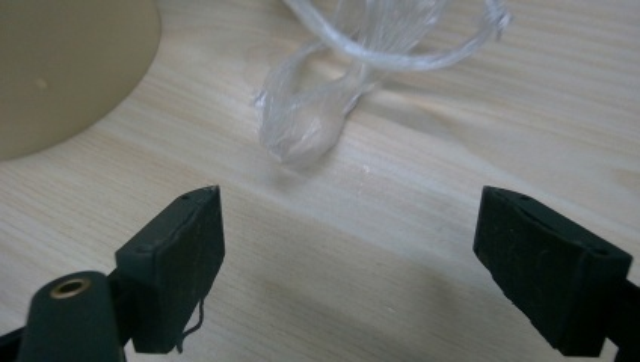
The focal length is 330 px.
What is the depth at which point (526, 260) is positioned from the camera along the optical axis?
0.07 m

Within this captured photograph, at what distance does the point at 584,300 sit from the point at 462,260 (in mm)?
57

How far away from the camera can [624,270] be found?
0.198 ft

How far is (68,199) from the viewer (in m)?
0.14

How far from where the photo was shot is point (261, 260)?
122 mm

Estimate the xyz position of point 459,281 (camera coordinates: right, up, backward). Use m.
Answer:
(0.050, -0.035, -0.116)

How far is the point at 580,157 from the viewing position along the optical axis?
13.6cm

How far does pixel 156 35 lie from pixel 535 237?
187 millimetres

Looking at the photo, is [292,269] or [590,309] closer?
[590,309]

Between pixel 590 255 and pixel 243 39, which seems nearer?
pixel 590 255

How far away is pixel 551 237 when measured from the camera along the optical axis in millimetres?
68

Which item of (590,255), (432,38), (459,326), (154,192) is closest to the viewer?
(590,255)

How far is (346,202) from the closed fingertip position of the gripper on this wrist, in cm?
1.8

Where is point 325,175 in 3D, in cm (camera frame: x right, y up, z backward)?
(0.3, 0.3, -13.6)

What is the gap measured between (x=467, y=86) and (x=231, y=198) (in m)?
0.12

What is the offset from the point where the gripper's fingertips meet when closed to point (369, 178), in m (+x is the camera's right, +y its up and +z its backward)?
(0.012, 0.010, -0.022)

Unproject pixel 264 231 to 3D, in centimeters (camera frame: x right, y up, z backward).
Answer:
(-2.1, -1.9, -12.7)

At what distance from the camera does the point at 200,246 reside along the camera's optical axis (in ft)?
0.26

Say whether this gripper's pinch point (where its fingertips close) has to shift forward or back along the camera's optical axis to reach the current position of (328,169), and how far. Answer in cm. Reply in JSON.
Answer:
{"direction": "forward", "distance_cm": 2.5}

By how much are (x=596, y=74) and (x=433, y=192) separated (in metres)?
0.10

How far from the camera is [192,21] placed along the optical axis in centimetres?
18.0

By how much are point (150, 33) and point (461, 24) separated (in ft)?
0.53

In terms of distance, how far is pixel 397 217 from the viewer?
0.417 ft

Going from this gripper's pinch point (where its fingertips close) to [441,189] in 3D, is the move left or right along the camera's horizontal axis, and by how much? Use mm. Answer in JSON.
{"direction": "right", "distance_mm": 40}

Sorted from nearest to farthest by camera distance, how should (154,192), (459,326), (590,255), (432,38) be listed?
1. (590,255)
2. (459,326)
3. (154,192)
4. (432,38)

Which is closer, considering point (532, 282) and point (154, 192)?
point (532, 282)

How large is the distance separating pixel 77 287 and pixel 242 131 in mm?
96
